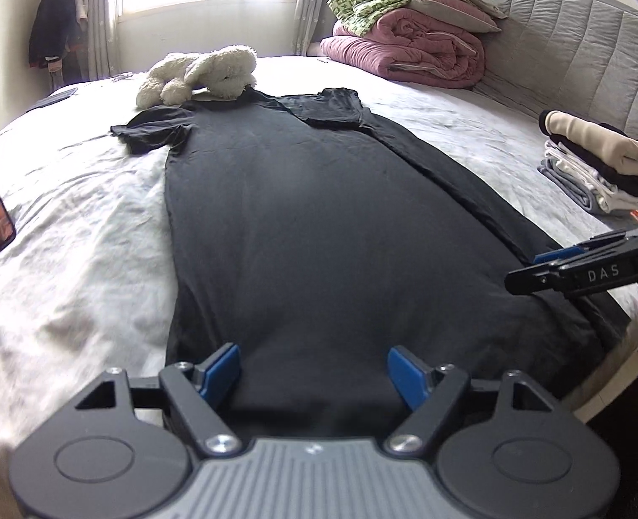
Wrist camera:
**Question:** Need depth of the long black garment at pixel (300, 217) from the camera. (Unit: cm) Just the number.
**Answer:** 24.0

**Question:** which of the pink quilt at pixel (405, 49) and the spot at (226, 182) does the camera see from farther away
**Answer:** pink quilt at pixel (405, 49)

**Question:** The spot at (422, 280) nearer to the lens than the white plush toy at pixel (200, 75)? (Y/N)
**Answer:** Y

**Question:** which one is more distant the spot at (398, 104) or the spot at (366, 61)
**Answer:** spot at (366, 61)

**Question:** Which object has the greater depth, the spot at (247, 167) or the spot at (217, 255)?
**Answer:** spot at (247, 167)

**Question:** So how far is the pink quilt at pixel (405, 49) from the white plush toy at pixel (200, 75) in cm? Just the number.
**Answer:** 79.3

**Question:** What's the 3D distance the spot at (226, 182) to the long black garment at pixel (300, 217) in cm? Just the number.
**Answer:** 9.2

**Question:** Say the depth of the spot at (498, 198). (Unit: cm) Just the number.
**Answer:** 31.0

